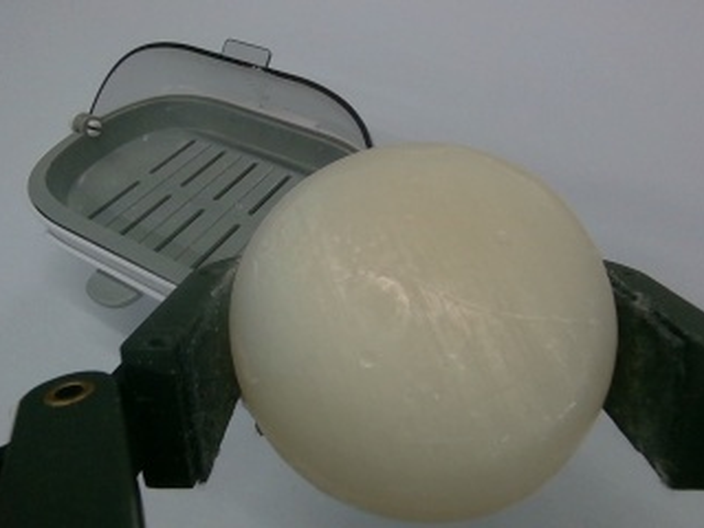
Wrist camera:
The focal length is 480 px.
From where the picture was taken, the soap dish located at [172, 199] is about 0.184 m away.
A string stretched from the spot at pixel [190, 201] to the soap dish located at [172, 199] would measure 0.007 m.
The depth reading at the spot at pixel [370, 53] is 0.259 m.
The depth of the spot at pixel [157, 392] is 0.067 m.
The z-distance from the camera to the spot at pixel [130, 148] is 0.205 m.
